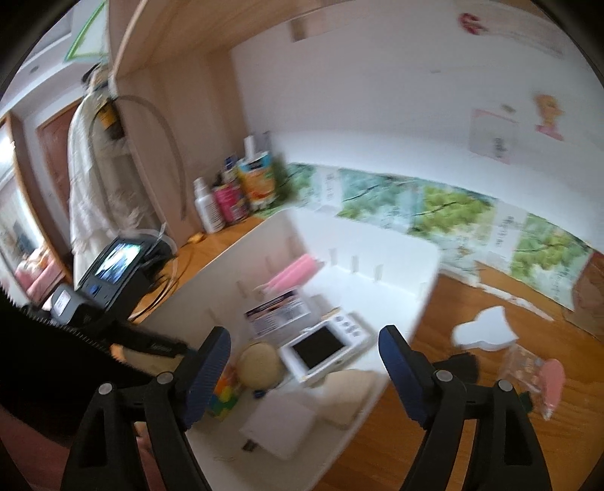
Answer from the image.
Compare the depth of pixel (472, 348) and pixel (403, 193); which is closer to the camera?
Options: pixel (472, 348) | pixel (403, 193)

pixel (472, 348)

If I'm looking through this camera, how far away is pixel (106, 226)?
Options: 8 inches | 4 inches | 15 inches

15 inches

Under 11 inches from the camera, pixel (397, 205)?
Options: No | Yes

No

